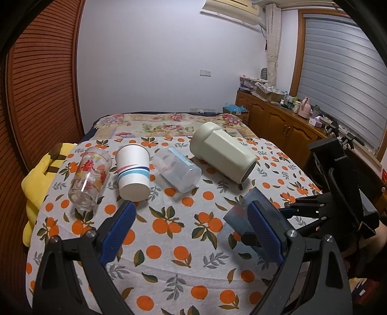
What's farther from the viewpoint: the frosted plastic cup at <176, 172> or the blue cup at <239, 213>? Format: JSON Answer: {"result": "frosted plastic cup"}
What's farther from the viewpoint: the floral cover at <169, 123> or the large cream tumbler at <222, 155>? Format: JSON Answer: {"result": "floral cover"}
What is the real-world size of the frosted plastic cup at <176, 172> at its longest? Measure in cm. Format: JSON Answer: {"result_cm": 9.7}
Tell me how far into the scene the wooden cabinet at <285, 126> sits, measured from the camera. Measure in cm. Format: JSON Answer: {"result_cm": 138.2}
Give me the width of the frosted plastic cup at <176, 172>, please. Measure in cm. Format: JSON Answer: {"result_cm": 5.4}
